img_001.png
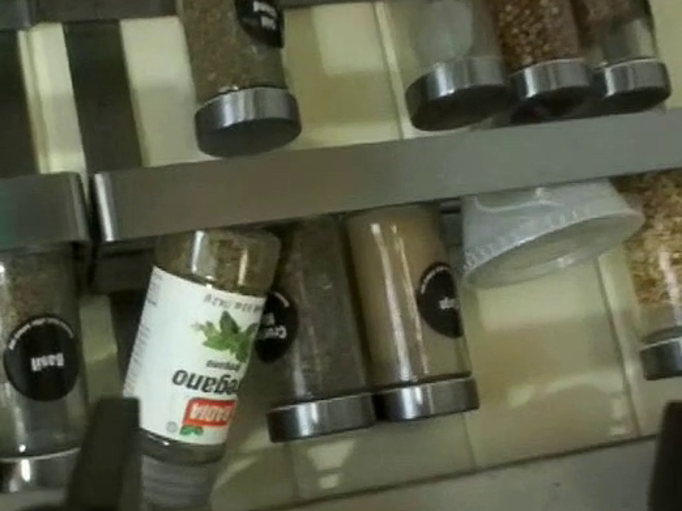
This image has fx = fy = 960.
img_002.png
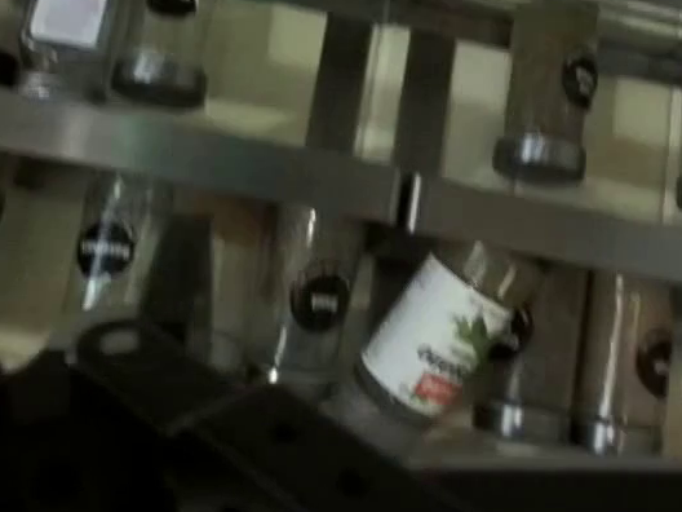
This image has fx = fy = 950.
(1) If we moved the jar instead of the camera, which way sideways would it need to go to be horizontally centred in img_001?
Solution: Right.
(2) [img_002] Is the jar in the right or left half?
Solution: Right.
